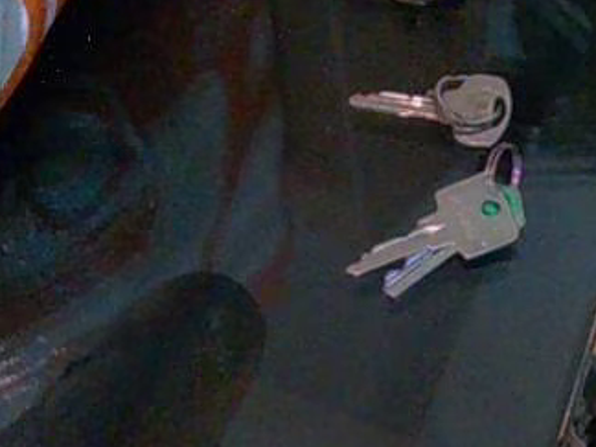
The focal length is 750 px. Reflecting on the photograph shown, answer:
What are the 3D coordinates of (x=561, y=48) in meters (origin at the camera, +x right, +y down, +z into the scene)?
(0.096, -0.064, 0.263)

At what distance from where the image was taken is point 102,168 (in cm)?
26.6

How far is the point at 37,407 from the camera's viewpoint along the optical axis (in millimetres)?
72

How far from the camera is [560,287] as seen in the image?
22.5 cm

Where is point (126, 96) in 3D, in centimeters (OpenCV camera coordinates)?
(-6.0, -4.5, 27.8)

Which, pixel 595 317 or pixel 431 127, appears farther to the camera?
pixel 431 127

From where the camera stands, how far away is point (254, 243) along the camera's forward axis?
0.245m

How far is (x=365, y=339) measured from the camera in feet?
0.740

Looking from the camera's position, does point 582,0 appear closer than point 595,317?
No

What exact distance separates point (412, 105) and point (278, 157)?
0.050 meters

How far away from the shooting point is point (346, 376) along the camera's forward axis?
0.728ft

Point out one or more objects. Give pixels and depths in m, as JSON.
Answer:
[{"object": "green-tagged keys", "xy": [446, 229], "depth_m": 0.230}]

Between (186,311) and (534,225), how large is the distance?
17.2 centimetres

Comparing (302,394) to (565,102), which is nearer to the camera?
(302,394)

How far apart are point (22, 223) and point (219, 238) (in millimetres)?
66

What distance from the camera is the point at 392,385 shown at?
0.219 metres

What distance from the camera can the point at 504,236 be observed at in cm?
22.6

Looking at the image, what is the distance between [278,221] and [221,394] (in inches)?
6.22
